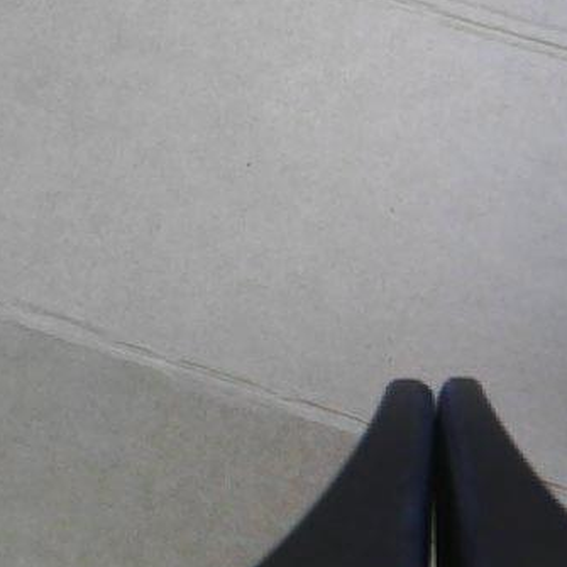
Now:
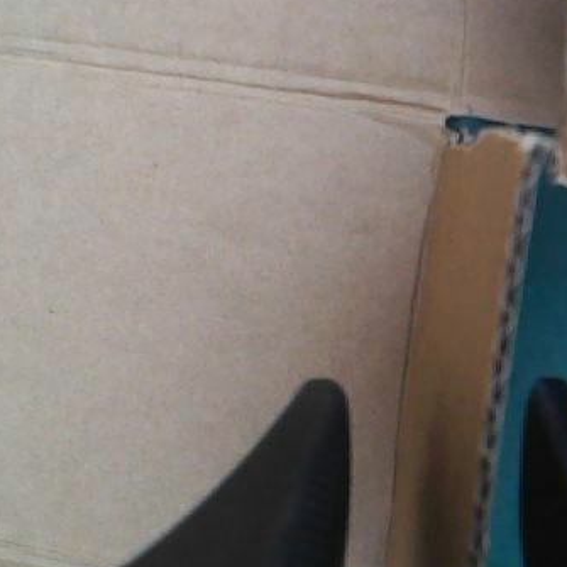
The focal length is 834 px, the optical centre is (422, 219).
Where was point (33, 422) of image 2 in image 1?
[352, 297]
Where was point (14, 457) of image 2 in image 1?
[328, 327]
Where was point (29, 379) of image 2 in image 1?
[357, 261]
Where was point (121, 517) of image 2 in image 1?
hidden
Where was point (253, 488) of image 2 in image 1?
on the gripper
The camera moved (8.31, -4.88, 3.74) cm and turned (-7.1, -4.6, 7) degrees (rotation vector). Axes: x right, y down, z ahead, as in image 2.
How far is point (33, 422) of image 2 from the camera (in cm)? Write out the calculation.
Same point in image 1: (352, 297)
Lens distortion: small
With the camera's turn undone = (352, 297) rotated by (7.1, 4.6, -7) degrees = (423, 197)
Disparity in x = 423 - 33 = 390 px
Pixels from centre = 423 - 422 = 1 px
Depth = (focal length · move right - pixels from centre · move ahead) / disparity = (834 · 8.31 - 1 · 3.74) / 390 = (6930.54 - 3.74) / 390 = 6926.8 / 390 = 17.8 cm
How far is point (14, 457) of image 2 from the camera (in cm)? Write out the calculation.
Same point in image 1: (328, 327)
Lens distortion: small
With the camera's turn undone = (328, 327) rotated by (7.1, 4.6, -7) degrees = (403, 229)
Disparity in x = 403 - 14 = 389 px
Pixels from centre = 403 - 422 = -19 px
Depth = (focal length · move right - pixels from centre · move ahead) / disparity = (834 · 8.31 - (-19) · 3.74) / 389 = (6930.54 - (-71.06)) / 389 = 7001.6 / 389 = 18.0 cm
